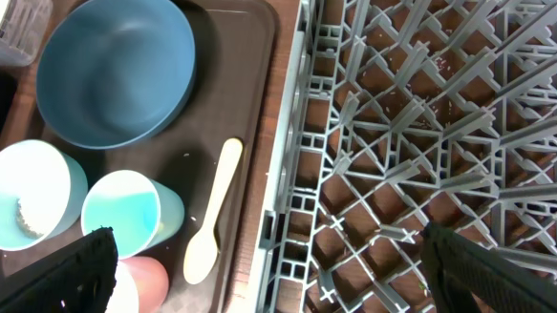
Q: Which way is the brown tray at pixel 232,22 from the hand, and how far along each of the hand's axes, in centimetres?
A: 4.2 centimeters to the left, 4.3 centimeters up, 35.9 centimeters forward
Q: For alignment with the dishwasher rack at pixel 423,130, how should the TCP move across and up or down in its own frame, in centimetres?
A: 16.6 centimeters to the right, 5.4 centimeters down
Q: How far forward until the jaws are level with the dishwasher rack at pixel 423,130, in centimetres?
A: about 22.6 centimeters
